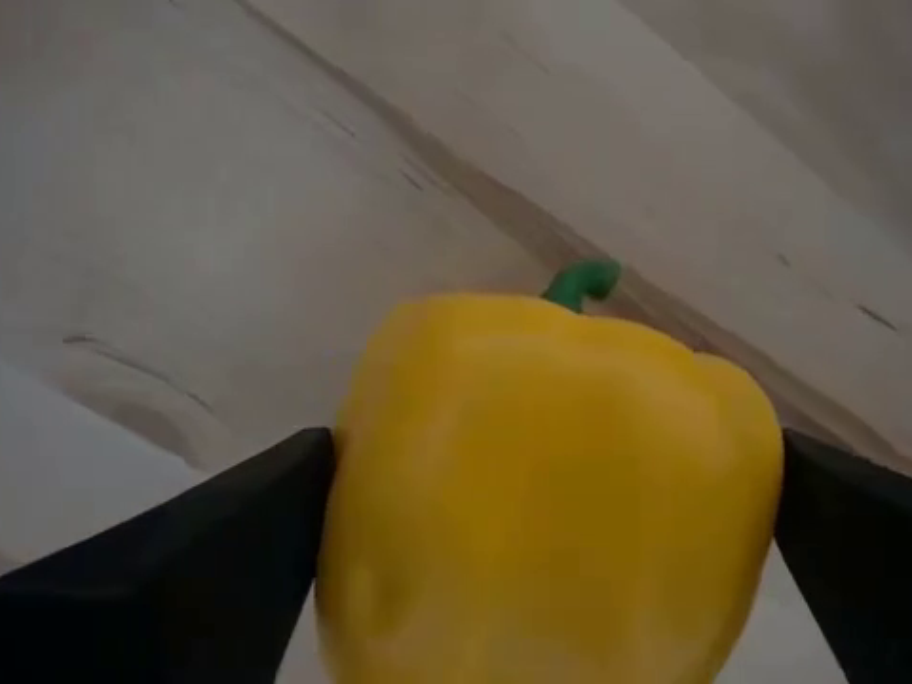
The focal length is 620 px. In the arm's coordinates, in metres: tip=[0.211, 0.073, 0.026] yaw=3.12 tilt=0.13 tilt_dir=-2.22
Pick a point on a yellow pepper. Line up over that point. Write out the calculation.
Yellow pepper: pixel (544, 474)
Where the gripper would land: (553, 452)
Gap right in the image ≈ -0.005 m
Gap up in the image ≈ 0.008 m, after correcting for the viewing angle (in raw pixels, the point is below the landing spot)
Image right, in the arm's axes = (cos(yaw), sin(yaw)) = (cos(3.12), sin(3.12)) = (-1.000, 0.022)
Image up, in the arm's axes = (-sin(yaw), cos(yaw)) = (-0.022, -1.000)
Move = gap right × image right + gap up × image up = -0.005 × (-1.000, 0.022) + 0.008 × (-0.022, -1.000) = (0.005, -0.008) m
Goal = tip + move = (0.211, 0.073) + (0.005, -0.008) = (0.216, 0.065) m
Distance to move = √(0.005² + (-0.008)²) = 0.009 m
Lined up already (within 0.02 m)? 0.009 < 0.02, so yes
